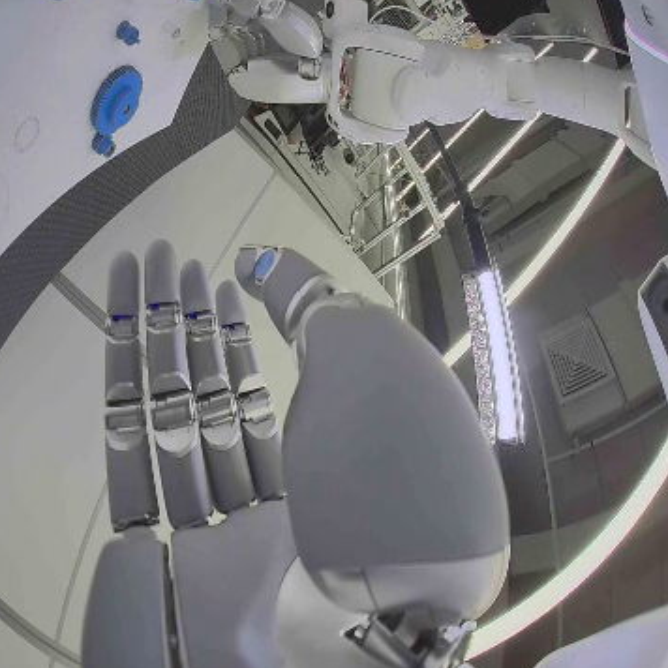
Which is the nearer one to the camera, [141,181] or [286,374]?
[141,181]

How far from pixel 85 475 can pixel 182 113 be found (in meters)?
1.26

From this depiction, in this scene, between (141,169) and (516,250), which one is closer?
(141,169)

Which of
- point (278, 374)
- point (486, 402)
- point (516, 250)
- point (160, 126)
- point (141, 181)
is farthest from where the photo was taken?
point (516, 250)

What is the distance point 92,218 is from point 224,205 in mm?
893

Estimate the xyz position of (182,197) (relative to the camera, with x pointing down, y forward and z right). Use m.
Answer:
(-0.514, 0.967, -0.676)

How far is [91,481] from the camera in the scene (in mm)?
728

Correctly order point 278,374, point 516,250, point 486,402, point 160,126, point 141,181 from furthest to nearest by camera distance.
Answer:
point 516,250
point 278,374
point 486,402
point 141,181
point 160,126

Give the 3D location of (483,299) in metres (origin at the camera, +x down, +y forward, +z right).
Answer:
(-0.072, 0.589, 0.380)

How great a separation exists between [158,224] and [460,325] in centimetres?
214.0

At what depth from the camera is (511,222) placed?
227.8cm

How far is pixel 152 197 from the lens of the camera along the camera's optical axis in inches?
35.33

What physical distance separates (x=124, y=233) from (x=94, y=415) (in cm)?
67.5

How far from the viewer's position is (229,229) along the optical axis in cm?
107.4

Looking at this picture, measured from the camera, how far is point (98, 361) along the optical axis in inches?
31.37

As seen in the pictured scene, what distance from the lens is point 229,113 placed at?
0.50m

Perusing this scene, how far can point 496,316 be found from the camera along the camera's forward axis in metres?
0.56

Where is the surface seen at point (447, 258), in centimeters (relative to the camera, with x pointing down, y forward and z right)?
(-58.3, 228.9, 109.5)

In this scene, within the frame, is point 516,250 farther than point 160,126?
Yes

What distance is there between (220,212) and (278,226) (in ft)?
0.93

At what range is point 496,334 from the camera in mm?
554

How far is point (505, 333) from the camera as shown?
0.54 metres

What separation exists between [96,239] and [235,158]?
727 mm
